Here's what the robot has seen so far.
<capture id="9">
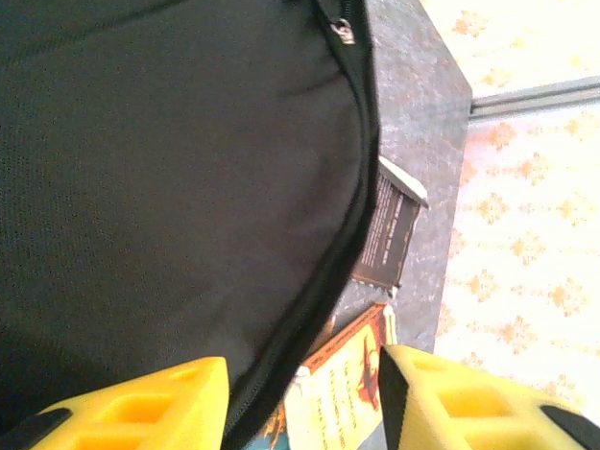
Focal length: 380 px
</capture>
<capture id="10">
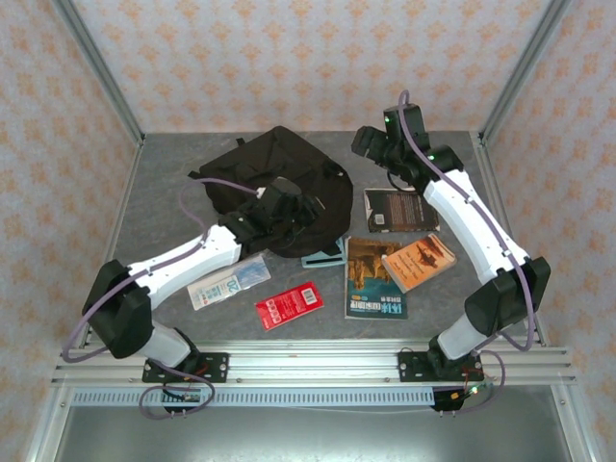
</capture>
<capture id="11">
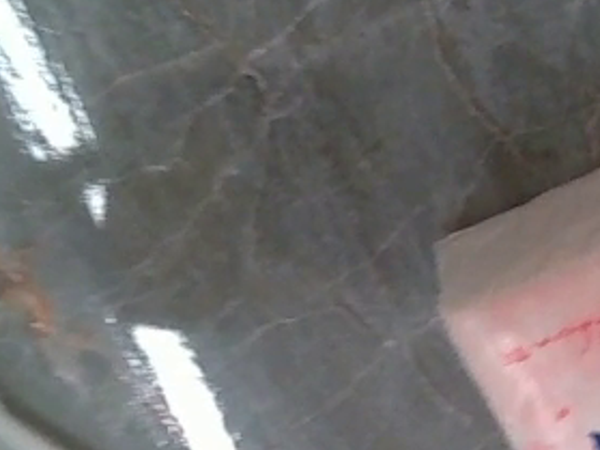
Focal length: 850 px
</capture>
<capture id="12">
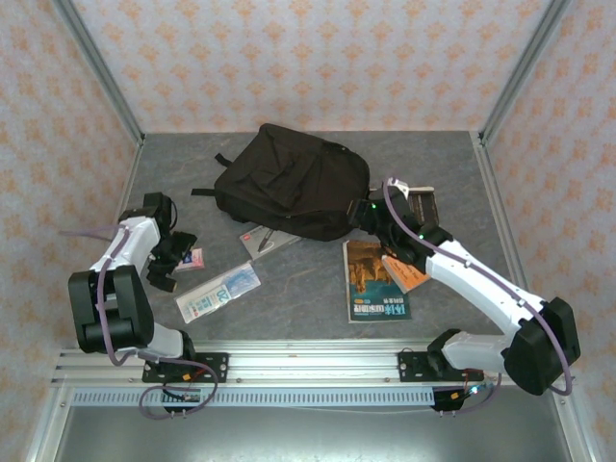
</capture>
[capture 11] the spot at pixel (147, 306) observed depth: 13 cm
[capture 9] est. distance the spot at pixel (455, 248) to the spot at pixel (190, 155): 64 cm
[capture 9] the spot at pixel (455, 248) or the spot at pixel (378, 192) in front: The spot at pixel (378, 192)
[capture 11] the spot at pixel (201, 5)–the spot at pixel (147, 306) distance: 4 cm
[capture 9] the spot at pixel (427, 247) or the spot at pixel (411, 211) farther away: The spot at pixel (427, 247)
